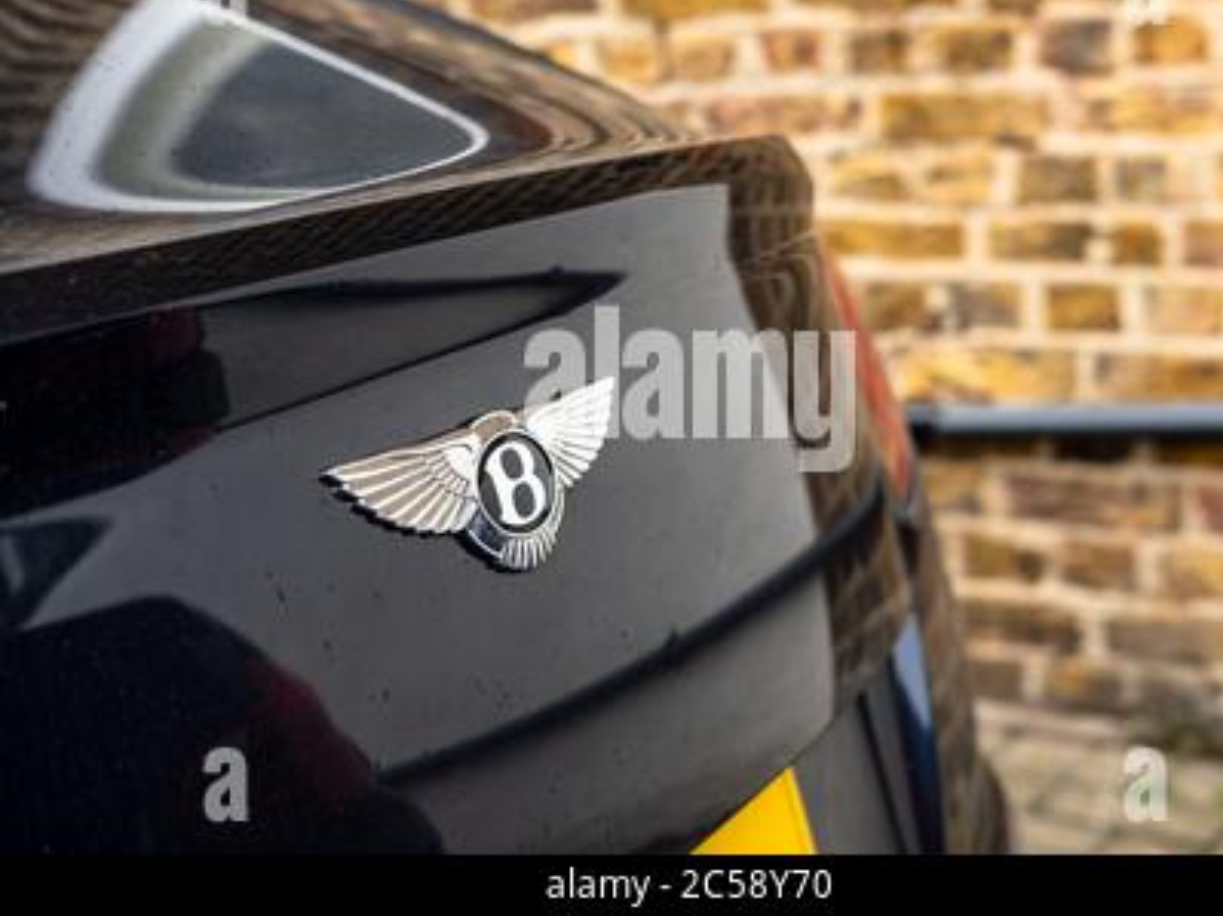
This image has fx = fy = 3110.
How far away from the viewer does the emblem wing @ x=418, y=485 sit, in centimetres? around 179.5 centimetres
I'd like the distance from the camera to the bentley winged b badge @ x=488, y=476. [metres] around 1.824 metres
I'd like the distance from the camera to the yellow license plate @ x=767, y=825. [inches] around 78.8 inches
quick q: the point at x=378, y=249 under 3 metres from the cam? yes
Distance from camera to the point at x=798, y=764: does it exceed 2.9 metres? no
